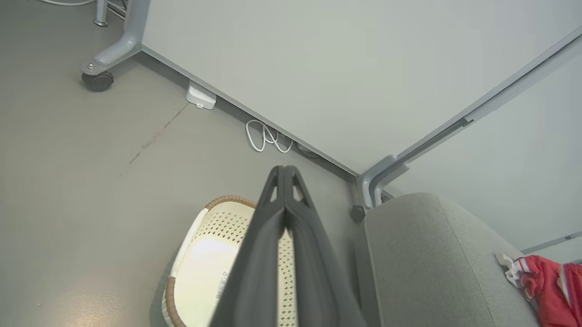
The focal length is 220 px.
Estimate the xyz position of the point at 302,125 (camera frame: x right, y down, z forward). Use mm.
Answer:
(38, -115, 804)

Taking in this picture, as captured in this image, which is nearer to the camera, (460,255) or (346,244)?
(460,255)

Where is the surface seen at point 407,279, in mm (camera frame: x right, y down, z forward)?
(263, 281, 498)

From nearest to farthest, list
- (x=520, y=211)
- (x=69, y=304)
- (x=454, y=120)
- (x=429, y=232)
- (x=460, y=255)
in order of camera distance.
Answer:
(x=69, y=304), (x=460, y=255), (x=429, y=232), (x=454, y=120), (x=520, y=211)

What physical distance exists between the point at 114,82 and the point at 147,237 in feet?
1.508

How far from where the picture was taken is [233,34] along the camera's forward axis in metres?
0.616

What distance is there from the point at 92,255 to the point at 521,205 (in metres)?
1.526

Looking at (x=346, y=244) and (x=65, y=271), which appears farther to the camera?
(x=346, y=244)

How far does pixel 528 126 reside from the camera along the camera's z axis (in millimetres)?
717

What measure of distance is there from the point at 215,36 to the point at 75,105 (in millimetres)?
389

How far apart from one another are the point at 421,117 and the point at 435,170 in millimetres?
284

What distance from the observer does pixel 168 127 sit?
0.628 meters

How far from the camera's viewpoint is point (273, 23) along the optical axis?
0.590 m

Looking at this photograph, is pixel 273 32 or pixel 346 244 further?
pixel 346 244

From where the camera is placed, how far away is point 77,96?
522 mm

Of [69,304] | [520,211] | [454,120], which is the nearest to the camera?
[69,304]

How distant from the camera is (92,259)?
37.3 cm

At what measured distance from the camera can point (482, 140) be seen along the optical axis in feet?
2.554

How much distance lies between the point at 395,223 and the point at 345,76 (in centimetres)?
44.8

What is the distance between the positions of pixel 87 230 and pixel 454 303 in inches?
27.57

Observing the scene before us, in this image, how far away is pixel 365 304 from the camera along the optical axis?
56.8cm

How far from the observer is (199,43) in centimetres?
63.9

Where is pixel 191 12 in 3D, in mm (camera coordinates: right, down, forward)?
(-269, -390, 585)
